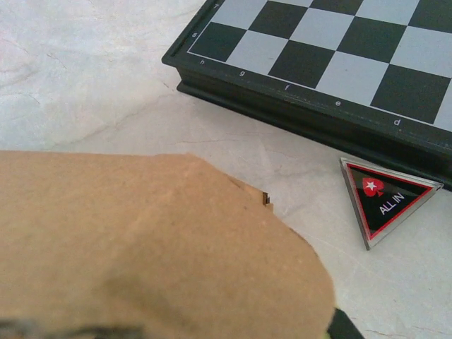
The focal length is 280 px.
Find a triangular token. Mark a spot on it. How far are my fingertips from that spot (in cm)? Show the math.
Where the fingertips would meet: pixel (227, 275), depth ≈ 9.3 cm
Triangular token: pixel (385, 195), depth ≈ 19.7 cm
Forward = object depth − fingertip depth = 19.7 − 9.3 = 10.4 cm
Right of the fingertips ≈ 11.5 cm
Down from the fingertips ≈ -1.7 cm
Total distance = √(forward² + right² + down²) = √(10.4² + 11.5² + (-1.7)²) = 15.6 cm
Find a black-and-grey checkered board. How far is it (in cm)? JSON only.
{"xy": [378, 54], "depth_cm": 20.6}
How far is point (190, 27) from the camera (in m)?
0.26
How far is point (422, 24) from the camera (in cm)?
20.8
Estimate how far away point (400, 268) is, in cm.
18.4
